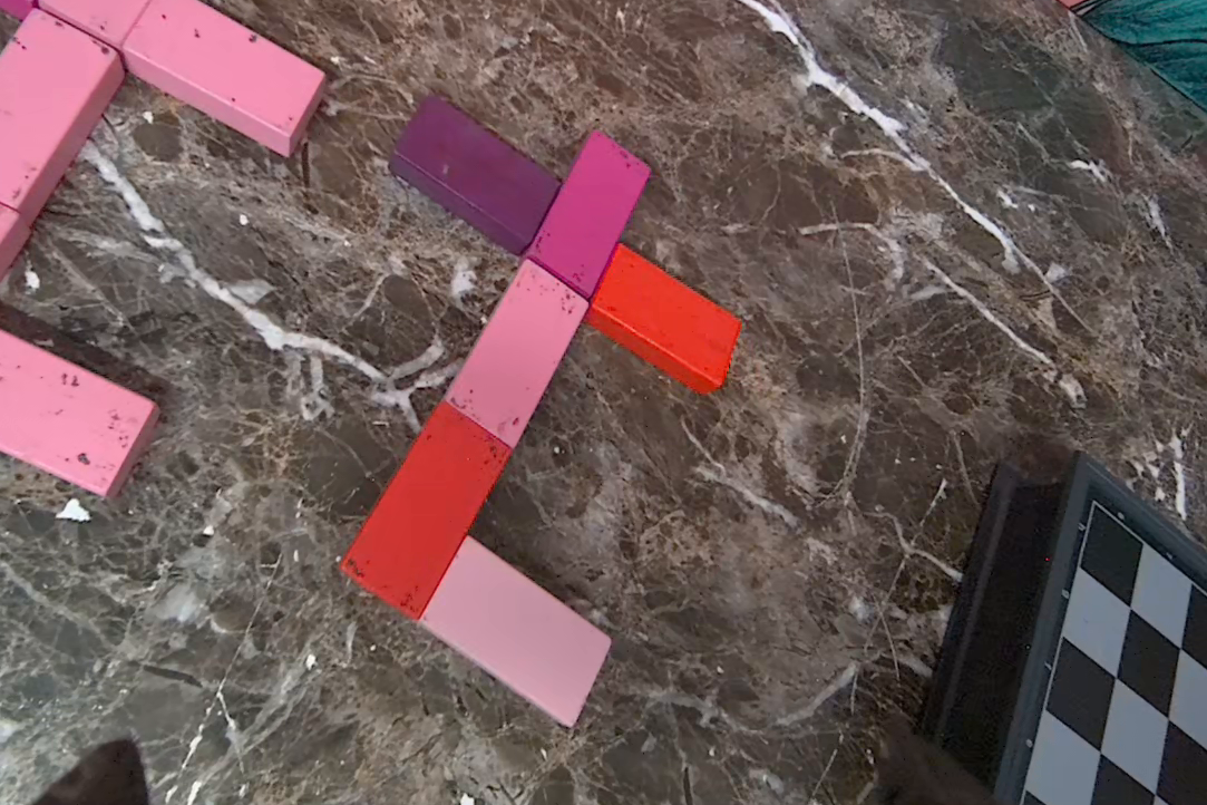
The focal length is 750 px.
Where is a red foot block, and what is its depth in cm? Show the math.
Location: (417, 526)
Opposite edges: (389, 486), (466, 533)
Size in pixels = sqrt((466 - 389)**2 + (533 - 486)**2) = 90 px
Physical size ~ 2.9 cm
Depth = focal length * physical size / size in pixels = 750 * 2.9 / 90 = 24.2 cm
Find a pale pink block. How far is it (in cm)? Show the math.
Location: (498, 619)
Opposite edges: (443, 579), (592, 684)
Size in pixels = sqrt((592 - 443)**2 + (684 - 579)**2) = 182 px
Physical size ~ 5.9 cm
Depth = focal length * physical size / size in pixels = 750 * 5.9 / 182 = 24.3 cm
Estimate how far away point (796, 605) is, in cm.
29.5
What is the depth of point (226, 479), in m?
0.243
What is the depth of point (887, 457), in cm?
32.5
